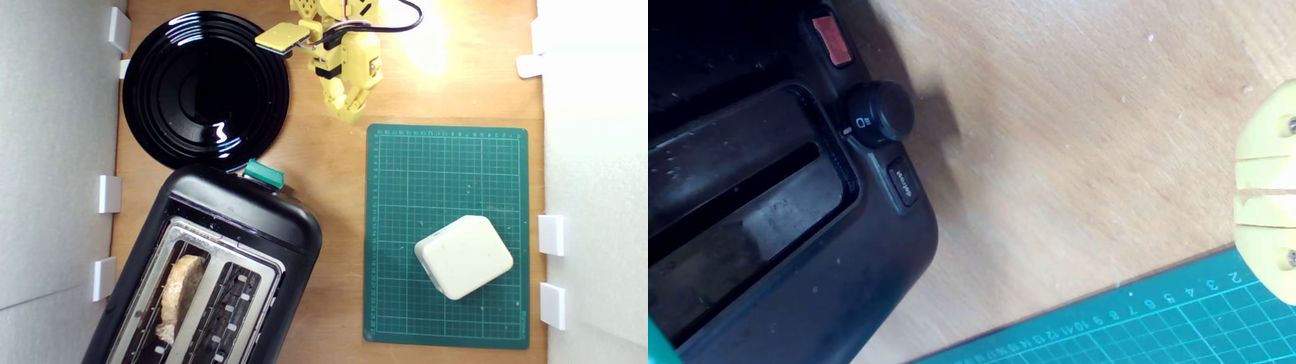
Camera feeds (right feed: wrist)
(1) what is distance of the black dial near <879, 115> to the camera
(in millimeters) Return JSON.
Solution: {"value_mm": 255}
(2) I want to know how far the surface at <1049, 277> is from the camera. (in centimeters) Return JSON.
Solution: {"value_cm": 34.9}
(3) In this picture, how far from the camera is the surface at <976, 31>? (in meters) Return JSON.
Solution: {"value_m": 0.284}
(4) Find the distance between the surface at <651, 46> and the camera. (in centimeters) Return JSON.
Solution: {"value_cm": 18.4}
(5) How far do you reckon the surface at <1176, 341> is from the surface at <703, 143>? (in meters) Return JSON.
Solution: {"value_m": 0.307}
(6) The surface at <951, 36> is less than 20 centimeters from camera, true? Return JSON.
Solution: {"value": false}
